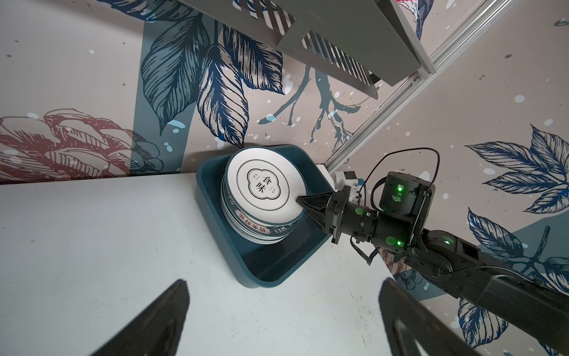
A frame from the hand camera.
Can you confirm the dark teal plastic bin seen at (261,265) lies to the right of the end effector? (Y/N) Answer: N
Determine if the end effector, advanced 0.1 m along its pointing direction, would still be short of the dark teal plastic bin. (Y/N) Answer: Y
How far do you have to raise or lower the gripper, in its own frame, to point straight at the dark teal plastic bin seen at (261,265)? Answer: 0.238 m down
